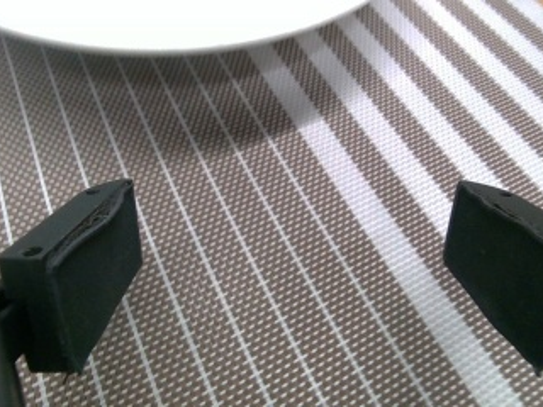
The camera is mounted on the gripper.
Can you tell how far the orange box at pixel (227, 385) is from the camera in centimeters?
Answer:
Not in this picture.
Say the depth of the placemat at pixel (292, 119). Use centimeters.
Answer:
14.0 cm.
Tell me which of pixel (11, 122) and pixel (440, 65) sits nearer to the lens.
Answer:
Pixel (11, 122).
